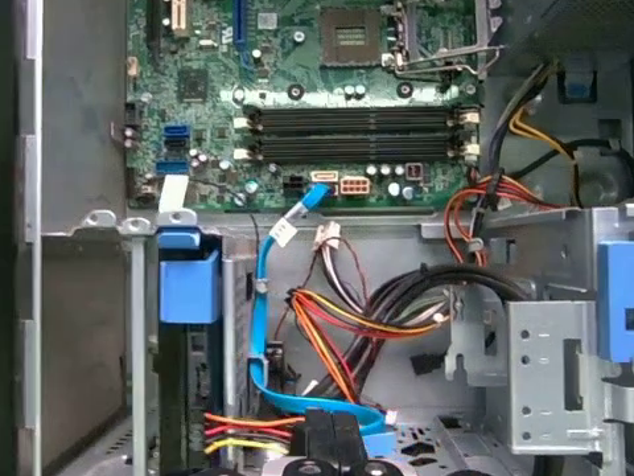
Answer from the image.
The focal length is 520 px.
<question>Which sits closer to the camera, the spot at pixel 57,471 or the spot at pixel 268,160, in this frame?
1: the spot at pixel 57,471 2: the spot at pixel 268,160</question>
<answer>1: the spot at pixel 57,471</answer>
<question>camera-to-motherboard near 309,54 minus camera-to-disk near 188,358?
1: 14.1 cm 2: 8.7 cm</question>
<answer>1: 14.1 cm</answer>
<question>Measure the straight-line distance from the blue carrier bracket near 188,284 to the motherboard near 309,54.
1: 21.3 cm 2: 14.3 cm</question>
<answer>1: 21.3 cm</answer>
